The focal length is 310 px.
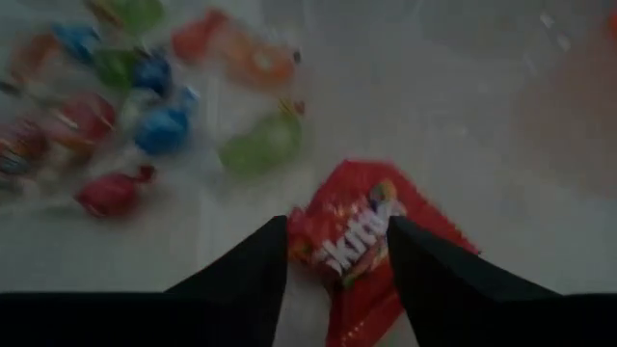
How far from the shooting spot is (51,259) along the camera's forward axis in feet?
0.442

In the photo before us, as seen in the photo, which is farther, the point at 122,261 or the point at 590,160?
the point at 590,160

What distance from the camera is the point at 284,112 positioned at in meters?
0.180

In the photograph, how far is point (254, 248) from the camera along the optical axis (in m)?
0.078

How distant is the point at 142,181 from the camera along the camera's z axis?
15.0 cm

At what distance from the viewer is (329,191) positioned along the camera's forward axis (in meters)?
0.138

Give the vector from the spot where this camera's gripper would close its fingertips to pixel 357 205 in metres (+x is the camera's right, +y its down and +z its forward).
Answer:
(0.009, -0.006, 0.025)

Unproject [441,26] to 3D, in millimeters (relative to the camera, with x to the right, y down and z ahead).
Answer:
(98, -113, 237)

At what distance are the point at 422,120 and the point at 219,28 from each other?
15.3 cm

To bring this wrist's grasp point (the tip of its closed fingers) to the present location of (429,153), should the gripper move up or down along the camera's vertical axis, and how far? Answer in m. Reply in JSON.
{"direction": "up", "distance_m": 0.031}

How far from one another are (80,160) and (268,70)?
0.116 meters

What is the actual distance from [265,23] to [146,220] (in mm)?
162

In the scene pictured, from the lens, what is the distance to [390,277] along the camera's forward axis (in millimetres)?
123

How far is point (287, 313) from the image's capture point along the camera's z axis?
12.8cm

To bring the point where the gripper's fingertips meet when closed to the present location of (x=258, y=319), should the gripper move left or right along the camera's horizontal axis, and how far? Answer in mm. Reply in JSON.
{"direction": "left", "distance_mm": 22}

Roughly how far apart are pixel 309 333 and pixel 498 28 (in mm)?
255

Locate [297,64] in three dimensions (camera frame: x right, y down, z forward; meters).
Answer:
(-0.010, -0.073, 0.207)

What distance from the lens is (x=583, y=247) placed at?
14.8cm

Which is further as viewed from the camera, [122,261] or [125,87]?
[125,87]

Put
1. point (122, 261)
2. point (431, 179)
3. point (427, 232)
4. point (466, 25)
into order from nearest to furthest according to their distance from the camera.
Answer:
point (427, 232) → point (122, 261) → point (431, 179) → point (466, 25)

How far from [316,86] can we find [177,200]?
0.106 m

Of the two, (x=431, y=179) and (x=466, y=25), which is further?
(x=466, y=25)

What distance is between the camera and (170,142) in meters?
0.161

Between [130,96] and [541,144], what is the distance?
9.30 inches

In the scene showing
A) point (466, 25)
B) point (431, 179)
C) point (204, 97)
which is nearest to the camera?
point (431, 179)

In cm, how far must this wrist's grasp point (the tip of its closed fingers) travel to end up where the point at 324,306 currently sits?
4.2

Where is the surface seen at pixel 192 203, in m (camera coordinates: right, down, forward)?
(-0.058, 0.014, 0.151)
